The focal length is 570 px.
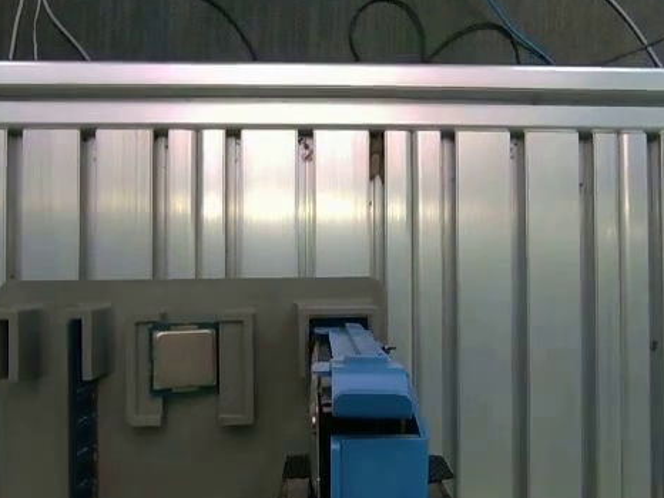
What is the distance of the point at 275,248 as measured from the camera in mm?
313

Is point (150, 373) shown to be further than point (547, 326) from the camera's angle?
No

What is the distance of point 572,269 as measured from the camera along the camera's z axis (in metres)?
0.322

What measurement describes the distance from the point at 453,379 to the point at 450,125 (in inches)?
5.62

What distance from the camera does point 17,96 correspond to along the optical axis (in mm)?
314

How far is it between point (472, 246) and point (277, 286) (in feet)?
0.366

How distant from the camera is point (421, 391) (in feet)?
1.026

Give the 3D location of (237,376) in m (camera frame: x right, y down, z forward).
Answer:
(-0.049, 0.066, 0.292)

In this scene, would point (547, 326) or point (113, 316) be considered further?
point (547, 326)

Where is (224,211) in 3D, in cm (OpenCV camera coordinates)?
(-5.9, -2.1, 31.3)

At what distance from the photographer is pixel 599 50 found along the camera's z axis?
3.996ft

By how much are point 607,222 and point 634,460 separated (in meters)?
0.136

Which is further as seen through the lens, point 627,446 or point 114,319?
point 627,446

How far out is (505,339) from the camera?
317 mm

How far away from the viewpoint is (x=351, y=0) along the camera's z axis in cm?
118.6

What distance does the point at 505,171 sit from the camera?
322 mm

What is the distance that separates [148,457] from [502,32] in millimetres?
1164

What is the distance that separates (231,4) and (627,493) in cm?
113.6

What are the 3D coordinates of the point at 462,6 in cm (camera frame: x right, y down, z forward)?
(27.3, -50.9, 119.8)

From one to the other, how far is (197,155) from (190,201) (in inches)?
1.02

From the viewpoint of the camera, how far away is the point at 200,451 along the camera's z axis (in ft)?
0.968
